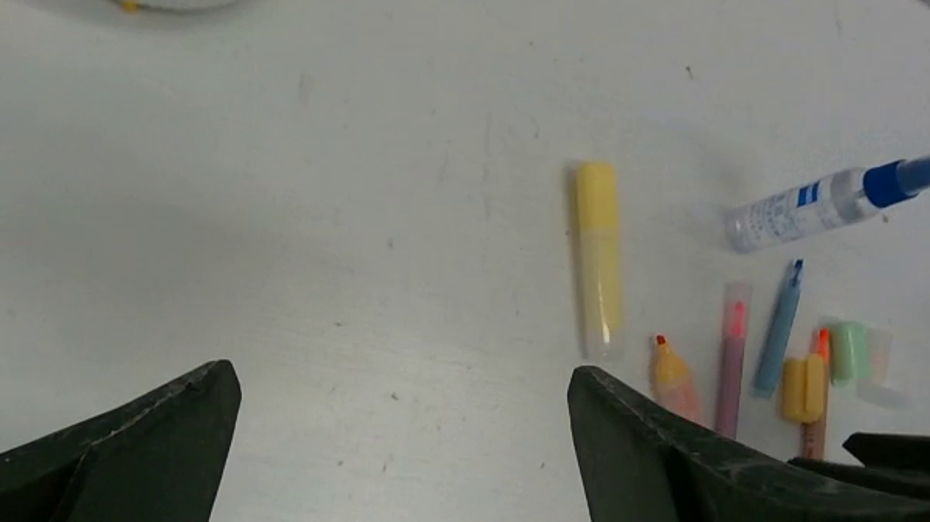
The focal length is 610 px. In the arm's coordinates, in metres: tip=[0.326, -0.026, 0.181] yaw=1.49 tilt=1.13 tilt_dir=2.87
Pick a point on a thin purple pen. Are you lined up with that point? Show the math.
Thin purple pen: pixel (738, 291)
Spot straight below the gripper: (290, 408)
Gap right in the picture: about 0.293 m
Gap up in the picture: about 0.083 m
Picture right, in the arm's axes = (cos(yaw), sin(yaw)) = (cos(1.49), sin(1.49)) = (0.081, 0.997)
Picture up, in the arm's axes = (-sin(yaw), cos(yaw)) = (-0.997, 0.081)
Move = gap right * picture right + gap up * picture up = 0.293 * (0.081, 0.997) + 0.083 * (-0.997, 0.081) = (-0.059, 0.299) m
Target = tip + move = (0.326, -0.026) + (-0.059, 0.299) = (0.267, 0.273) m
Distance to move = sqrt((-0.059)^2 + 0.299^2) = 0.305 m
Lined up (within 0.02 m)? 0.305 >= 0.02, so no
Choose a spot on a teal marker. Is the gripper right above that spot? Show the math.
Teal marker: pixel (769, 366)
Spot straight below the gripper: (290, 408)
Gap right in the picture: about 0.307 m
Gap up in the picture: about 0.033 m
Picture right, in the arm's axes = (cos(yaw), sin(yaw)) = (cos(1.49), sin(1.49)) = (0.081, 0.997)
Picture up, in the arm's axes = (-sin(yaw), cos(yaw)) = (-0.997, 0.081)
Move = gap right * picture right + gap up * picture up = 0.307 * (0.081, 0.997) + 0.033 * (-0.997, 0.081) = (-0.008, 0.309) m
Target = tip + move = (0.326, -0.026) + (-0.008, 0.309) = (0.318, 0.283) m
Distance to move = sqrt((-0.008)^2 + 0.309^2) = 0.309 m
Lined up (within 0.02 m)? 0.309 >= 0.02, so no
